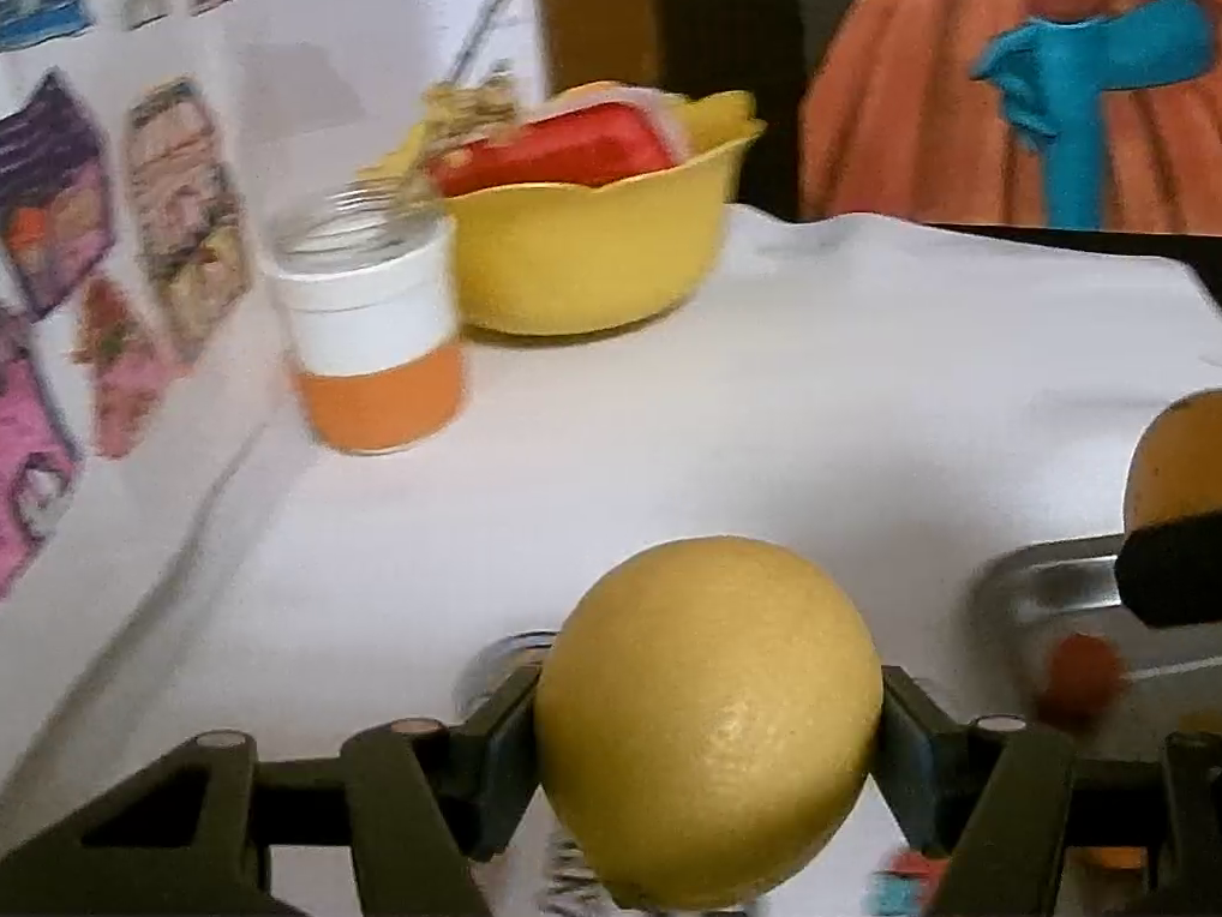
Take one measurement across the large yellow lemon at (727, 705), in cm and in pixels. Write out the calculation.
Physical size ≈ 5.2 cm
Endpoints: (558, 815), (861, 619)
Size in the image = √((861 - 558)² + (815 - 619)²) = 361 px
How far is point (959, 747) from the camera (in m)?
0.104
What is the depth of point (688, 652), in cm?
11.8
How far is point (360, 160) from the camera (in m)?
0.438
